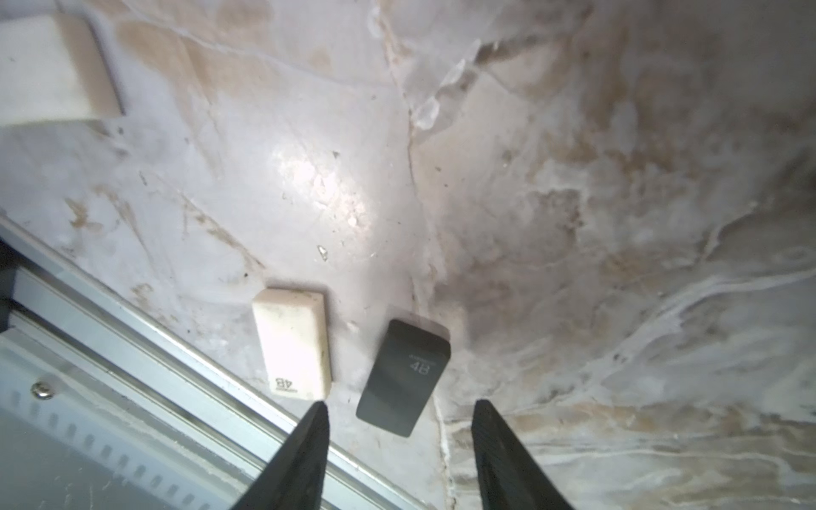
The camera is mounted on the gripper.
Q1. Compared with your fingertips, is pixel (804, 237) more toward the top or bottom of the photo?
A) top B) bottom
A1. A) top

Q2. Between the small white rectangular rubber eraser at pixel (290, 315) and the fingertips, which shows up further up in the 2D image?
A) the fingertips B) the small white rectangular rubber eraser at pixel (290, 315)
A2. B) the small white rectangular rubber eraser at pixel (290, 315)

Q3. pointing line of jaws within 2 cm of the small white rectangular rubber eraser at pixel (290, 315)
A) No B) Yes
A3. A) No

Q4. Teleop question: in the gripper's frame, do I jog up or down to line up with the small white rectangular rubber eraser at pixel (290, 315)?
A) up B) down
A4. A) up

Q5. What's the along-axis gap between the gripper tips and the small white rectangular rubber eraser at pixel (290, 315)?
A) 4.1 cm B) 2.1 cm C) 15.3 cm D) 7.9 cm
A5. B) 2.1 cm

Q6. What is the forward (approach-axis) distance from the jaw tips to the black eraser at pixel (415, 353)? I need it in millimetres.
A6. 16 mm.

